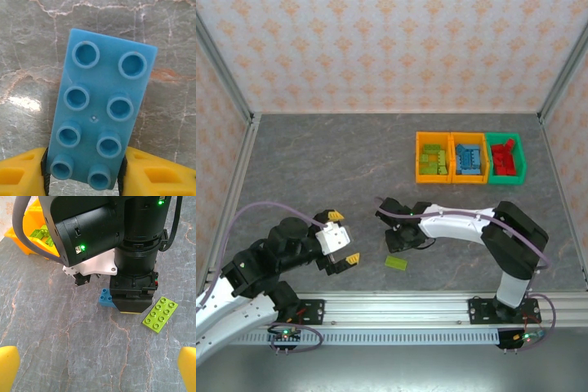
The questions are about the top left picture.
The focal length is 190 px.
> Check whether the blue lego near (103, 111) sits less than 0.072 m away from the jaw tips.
Yep
